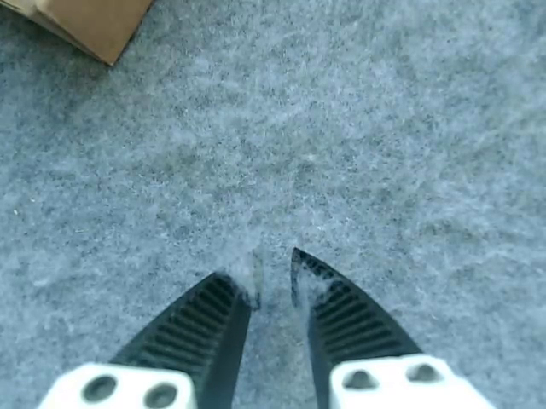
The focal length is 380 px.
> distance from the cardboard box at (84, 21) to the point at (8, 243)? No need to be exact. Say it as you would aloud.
Four inches.
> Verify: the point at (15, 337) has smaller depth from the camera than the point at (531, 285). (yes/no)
No.
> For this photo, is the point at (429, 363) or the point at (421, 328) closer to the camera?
The point at (429, 363).
